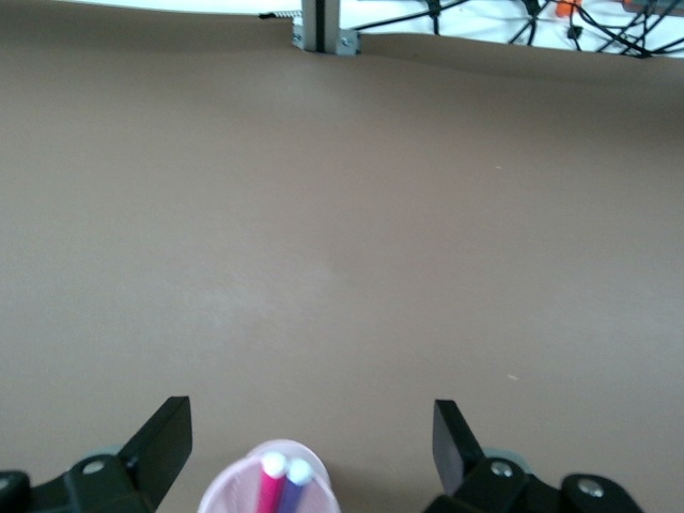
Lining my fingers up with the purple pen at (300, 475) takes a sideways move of 15 millimetres left.
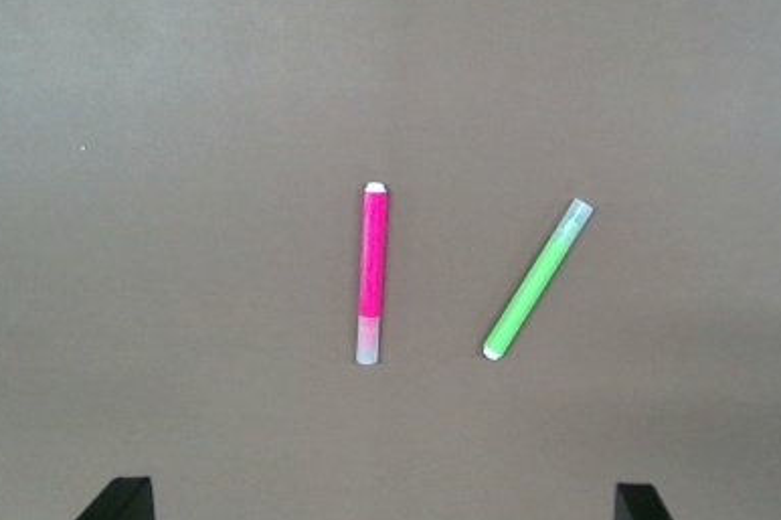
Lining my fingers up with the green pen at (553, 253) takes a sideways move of 93 millimetres right.
